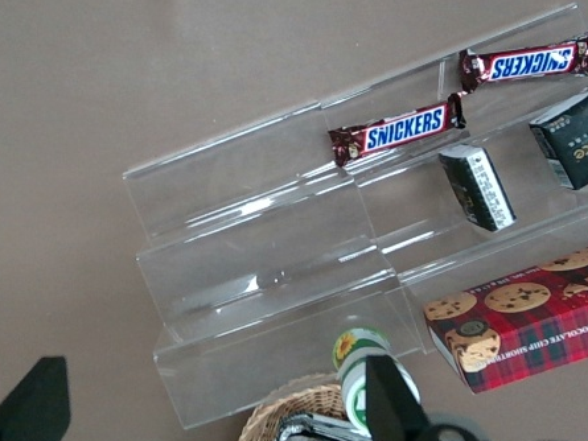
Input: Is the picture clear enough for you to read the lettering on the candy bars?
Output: Yes, it's clear enough
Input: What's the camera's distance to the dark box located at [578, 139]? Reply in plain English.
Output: Maybe 0.486 meters.
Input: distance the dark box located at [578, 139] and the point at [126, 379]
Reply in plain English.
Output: Around 0.536 meters.
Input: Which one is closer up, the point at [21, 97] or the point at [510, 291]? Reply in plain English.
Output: The point at [510, 291] is in front.
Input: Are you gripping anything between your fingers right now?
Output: No, nothing appears to be gripped
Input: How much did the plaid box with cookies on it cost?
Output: Can't tell from the photo
